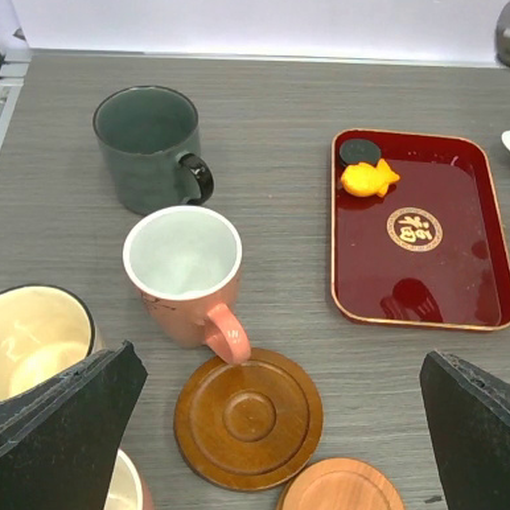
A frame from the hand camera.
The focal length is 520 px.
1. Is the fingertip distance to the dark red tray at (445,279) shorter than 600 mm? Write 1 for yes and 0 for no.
1
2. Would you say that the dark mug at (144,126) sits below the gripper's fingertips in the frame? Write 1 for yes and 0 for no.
0.
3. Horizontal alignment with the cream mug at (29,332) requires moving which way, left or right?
Left.
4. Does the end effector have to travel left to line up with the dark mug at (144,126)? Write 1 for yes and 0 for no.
1
